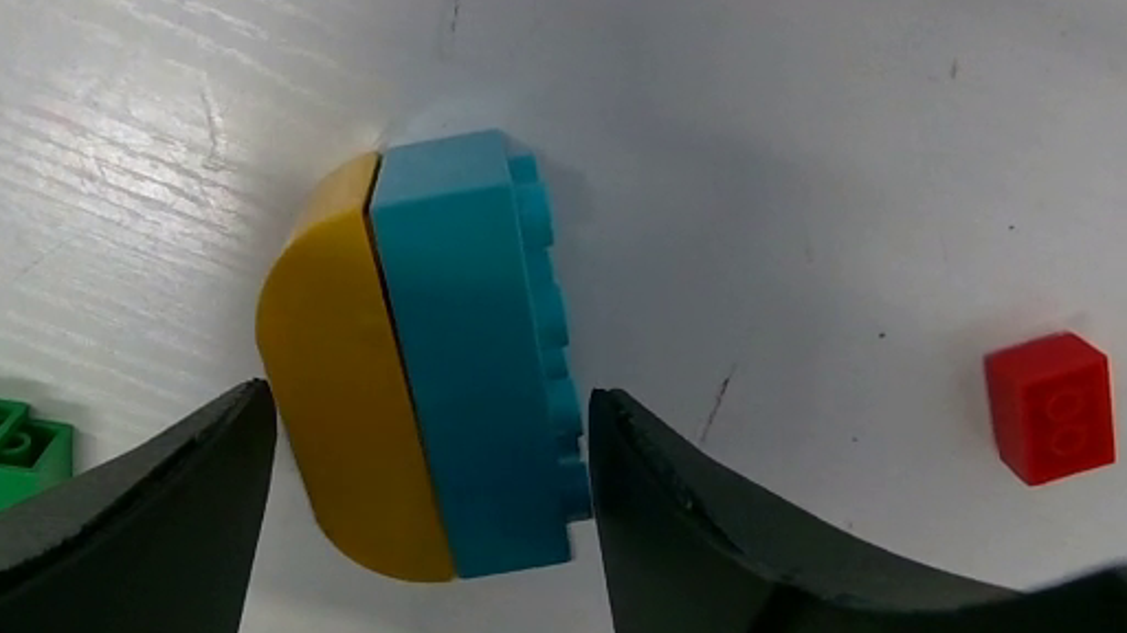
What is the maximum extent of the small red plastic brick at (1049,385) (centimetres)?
Roughly 2.6 cm at its longest.

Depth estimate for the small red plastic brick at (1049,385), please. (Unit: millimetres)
Roughly 150 mm from the viewpoint.

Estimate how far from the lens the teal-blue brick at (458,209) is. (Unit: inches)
I'd estimate 4.5 in.

